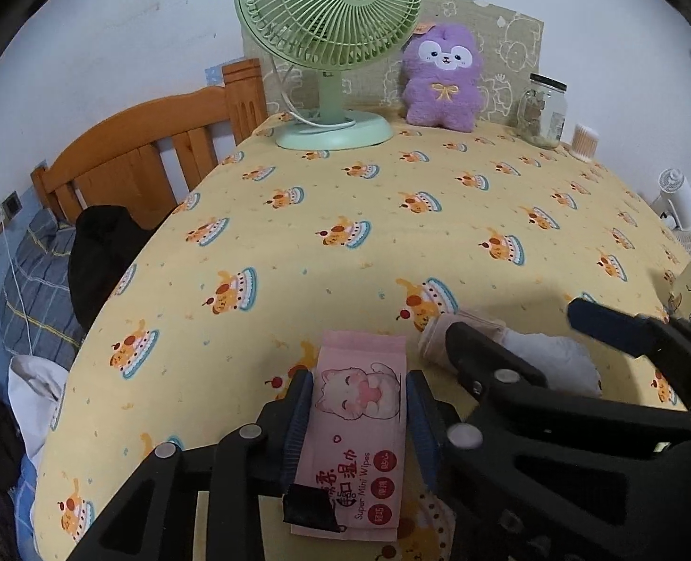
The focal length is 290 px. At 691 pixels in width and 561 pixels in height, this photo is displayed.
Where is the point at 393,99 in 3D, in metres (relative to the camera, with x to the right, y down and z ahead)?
(0.090, -0.361, 0.490)

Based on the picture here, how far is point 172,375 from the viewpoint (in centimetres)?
12.9

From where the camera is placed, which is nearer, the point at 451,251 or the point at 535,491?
the point at 535,491

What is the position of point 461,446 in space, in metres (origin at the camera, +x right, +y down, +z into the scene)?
(0.024, 0.035, 0.051)

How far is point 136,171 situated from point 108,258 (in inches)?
9.87

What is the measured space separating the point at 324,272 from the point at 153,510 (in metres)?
0.153

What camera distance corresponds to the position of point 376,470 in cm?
9.0

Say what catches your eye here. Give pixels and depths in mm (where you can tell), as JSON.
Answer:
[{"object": "cotton swab tub", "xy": [585, 142]}, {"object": "green desk fan", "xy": [333, 44]}, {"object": "purple plush toy", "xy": [440, 84], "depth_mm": 373}, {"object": "roll", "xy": [555, 359], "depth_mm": 105}, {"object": "yellow-clothed table", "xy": [352, 237], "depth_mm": 202}, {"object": "glass jar", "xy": [543, 110]}]

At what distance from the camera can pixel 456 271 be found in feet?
0.571

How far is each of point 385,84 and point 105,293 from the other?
708 mm

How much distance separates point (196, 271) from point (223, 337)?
0.224 ft

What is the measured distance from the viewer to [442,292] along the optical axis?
0.162 m

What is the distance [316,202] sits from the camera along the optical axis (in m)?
0.242

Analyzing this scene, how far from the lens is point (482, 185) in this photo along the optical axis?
266mm

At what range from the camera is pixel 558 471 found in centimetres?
3.5

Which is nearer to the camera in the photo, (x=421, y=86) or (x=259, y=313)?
(x=259, y=313)

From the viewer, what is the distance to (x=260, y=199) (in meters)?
0.253

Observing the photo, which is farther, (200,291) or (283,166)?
(283,166)
